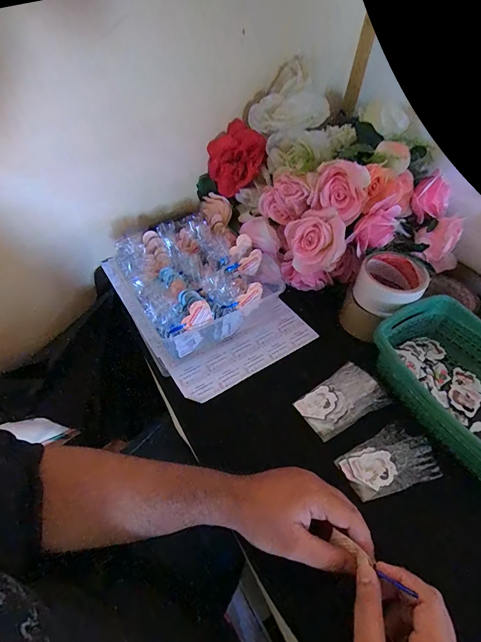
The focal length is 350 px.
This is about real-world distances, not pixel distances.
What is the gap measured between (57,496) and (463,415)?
0.45 m

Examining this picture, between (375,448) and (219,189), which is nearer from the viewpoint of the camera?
(375,448)

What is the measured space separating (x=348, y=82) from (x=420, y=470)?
666mm

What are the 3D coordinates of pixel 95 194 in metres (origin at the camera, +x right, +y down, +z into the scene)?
(-0.261, -0.226, 0.624)

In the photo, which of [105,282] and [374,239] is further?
[105,282]

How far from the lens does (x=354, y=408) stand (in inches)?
17.03

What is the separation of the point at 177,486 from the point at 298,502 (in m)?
0.11

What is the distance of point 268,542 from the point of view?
0.31m

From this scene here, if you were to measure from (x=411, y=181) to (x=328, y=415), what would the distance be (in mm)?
361

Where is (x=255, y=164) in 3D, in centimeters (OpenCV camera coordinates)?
(2.5, -25.4, 56.5)

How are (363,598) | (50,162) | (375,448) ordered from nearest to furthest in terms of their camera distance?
(363,598), (375,448), (50,162)

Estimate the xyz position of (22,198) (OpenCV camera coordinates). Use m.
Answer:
(-0.350, -0.197, 0.558)

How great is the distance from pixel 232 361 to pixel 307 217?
224mm

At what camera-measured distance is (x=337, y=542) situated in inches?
12.58

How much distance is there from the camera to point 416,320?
483 millimetres

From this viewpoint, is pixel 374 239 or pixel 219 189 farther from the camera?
pixel 219 189

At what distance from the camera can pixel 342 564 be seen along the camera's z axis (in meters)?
0.30

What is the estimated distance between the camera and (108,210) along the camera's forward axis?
0.70 metres

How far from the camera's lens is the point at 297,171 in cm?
48.8

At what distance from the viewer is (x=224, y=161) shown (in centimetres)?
57.8

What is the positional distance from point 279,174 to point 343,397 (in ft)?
1.08

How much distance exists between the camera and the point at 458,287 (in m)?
0.55

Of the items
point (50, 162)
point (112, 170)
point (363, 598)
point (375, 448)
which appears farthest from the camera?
point (112, 170)
